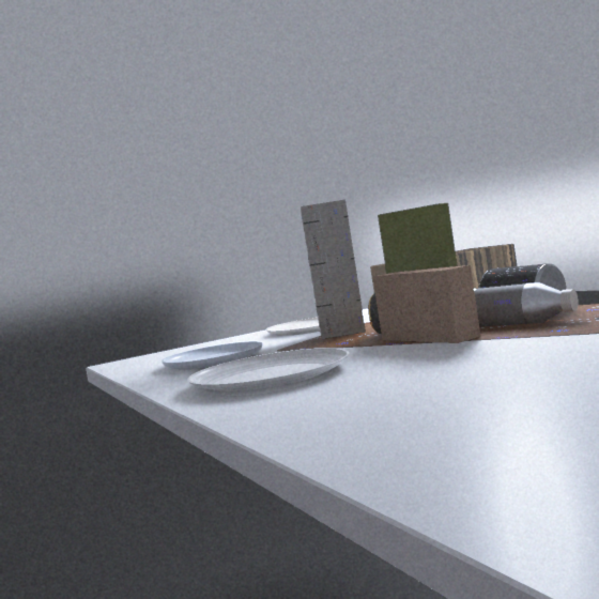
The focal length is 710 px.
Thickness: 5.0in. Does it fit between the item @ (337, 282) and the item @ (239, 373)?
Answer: Yes
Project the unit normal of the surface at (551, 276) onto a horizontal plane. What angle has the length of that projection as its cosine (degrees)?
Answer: 0°
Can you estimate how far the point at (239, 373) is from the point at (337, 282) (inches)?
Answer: 11.6in
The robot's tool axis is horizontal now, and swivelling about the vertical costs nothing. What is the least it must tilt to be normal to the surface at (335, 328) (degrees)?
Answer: 0°
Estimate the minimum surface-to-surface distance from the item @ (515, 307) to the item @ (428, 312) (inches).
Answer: 1.7in
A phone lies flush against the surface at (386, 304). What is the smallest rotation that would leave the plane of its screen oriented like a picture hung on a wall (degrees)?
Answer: 0°
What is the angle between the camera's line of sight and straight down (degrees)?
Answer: 86°
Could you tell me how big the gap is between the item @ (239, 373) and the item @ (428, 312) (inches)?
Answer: 4.7in
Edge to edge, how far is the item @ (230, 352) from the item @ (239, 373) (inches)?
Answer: 3.0in
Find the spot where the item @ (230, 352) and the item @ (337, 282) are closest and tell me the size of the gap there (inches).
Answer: 4.0in
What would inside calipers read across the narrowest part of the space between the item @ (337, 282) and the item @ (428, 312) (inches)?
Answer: 4.6in
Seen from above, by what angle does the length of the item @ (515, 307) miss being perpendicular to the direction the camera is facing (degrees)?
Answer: 39°
